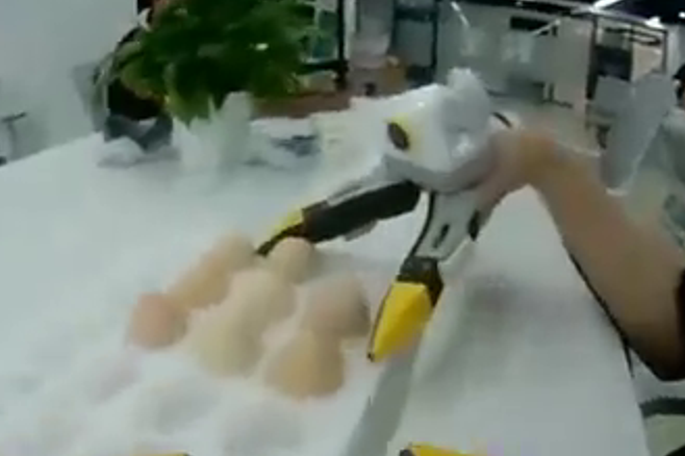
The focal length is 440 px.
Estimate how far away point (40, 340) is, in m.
0.265
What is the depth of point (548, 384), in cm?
25.6
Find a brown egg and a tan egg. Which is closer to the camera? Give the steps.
Brown egg: pixel (157, 325), depth: about 26.5 cm
Tan egg: pixel (305, 367), depth: about 22.5 cm
Compare the depths: 22.5 < 26.5
Closer to the camera: tan egg
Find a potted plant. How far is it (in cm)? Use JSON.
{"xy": [221, 48], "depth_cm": 62.3}
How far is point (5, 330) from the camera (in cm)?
32.3
